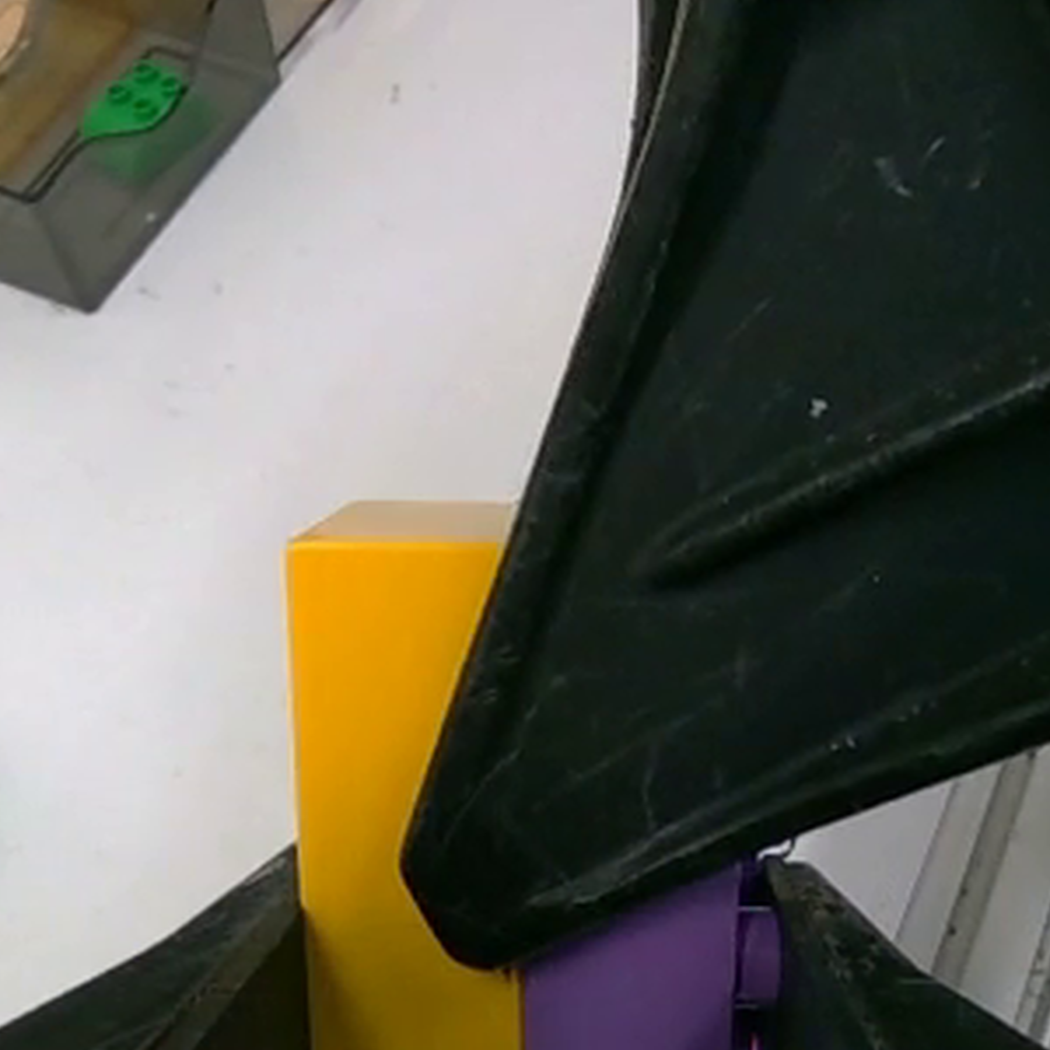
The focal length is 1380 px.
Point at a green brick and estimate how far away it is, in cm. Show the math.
Location: (134, 96)
Endpoints: (108, 91), (177, 160)
Apparent size = √((177 − 108)² + (160 − 91)²) = 98 px
Physical size ≈ 3.8 cm
Distance = focal length × physical size / apparent size = 1380 × 3.8 / 98 = 53.5 cm
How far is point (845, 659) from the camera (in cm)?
10.5
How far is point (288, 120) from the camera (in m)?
0.60
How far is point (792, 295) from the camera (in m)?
0.10
